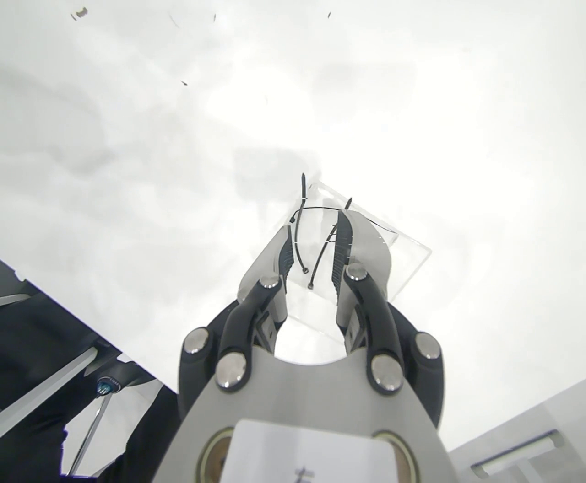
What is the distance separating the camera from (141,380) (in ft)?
2.03

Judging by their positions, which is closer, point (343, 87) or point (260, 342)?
point (260, 342)

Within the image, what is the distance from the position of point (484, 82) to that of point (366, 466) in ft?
0.69

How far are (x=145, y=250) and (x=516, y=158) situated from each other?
1.022ft

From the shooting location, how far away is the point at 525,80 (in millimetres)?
141

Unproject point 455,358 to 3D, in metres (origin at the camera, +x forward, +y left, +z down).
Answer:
(0.203, -0.144, 0.132)

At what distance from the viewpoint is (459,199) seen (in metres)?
0.16

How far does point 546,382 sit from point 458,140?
266 millimetres

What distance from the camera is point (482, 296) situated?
0.605ft

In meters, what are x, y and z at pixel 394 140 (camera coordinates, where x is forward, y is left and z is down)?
(0.154, -0.064, -0.065)

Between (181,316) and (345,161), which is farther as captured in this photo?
(181,316)

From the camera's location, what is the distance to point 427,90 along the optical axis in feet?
0.47

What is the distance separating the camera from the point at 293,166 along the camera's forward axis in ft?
0.53

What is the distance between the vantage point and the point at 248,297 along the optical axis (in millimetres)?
79

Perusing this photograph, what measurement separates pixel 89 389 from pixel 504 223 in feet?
3.43

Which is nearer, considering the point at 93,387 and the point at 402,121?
the point at 402,121

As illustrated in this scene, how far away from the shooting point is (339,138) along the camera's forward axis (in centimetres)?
15.5

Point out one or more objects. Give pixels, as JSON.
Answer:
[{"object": "clear sheet", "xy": [408, 255]}, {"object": "loose zip ties", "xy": [297, 242]}]
